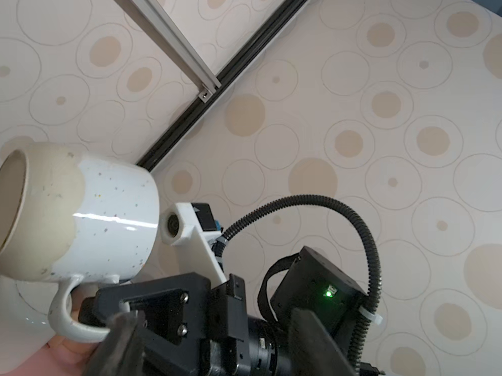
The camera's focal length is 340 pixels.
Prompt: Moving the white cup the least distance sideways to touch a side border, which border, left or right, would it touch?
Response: left

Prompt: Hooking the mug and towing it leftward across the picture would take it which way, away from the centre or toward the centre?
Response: away from the centre

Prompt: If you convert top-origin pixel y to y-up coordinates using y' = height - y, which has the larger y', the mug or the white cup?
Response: the mug

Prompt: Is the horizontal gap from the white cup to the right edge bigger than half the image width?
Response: yes

